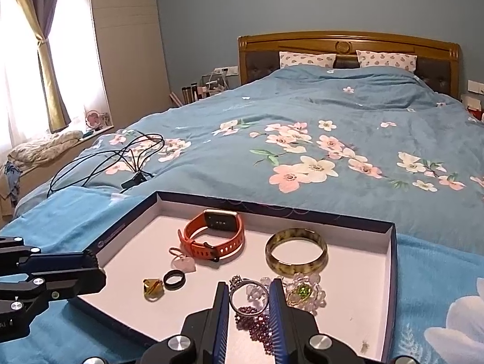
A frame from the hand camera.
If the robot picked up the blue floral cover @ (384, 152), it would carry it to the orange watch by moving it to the left in the frame.
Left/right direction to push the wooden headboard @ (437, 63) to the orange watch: left.
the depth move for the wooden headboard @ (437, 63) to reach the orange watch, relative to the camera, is closer
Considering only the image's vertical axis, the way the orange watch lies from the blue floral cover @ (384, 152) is down.
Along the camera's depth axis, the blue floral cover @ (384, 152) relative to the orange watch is farther.
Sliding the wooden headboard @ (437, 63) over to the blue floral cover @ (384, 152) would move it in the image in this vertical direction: down.
